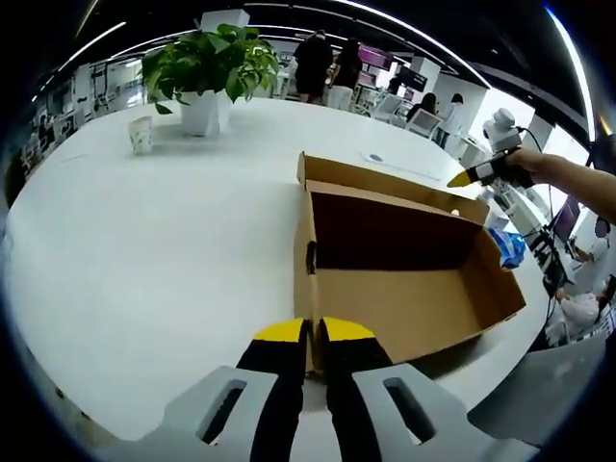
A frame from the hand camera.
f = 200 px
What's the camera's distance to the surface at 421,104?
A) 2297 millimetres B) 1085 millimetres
A)
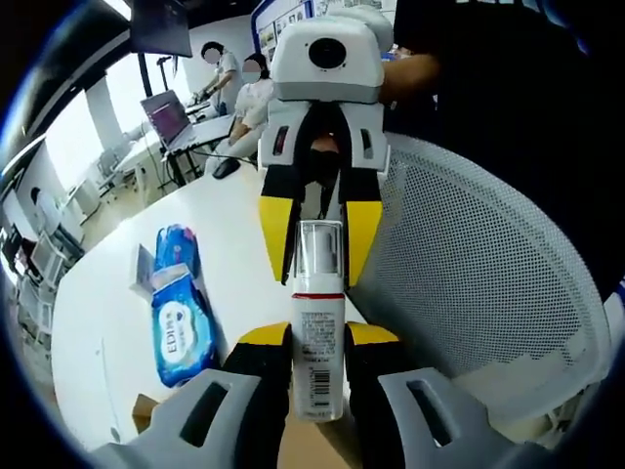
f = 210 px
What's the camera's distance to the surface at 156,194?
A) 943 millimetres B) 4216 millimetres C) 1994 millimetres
C)
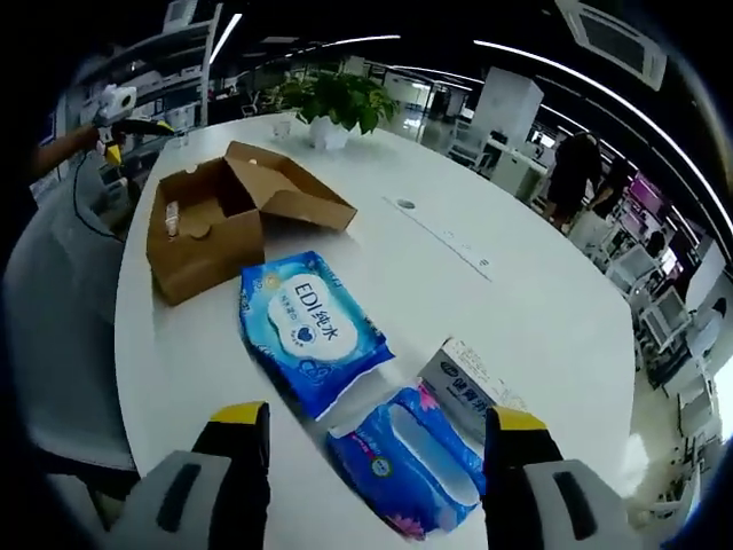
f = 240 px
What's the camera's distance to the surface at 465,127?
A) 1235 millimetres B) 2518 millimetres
B)
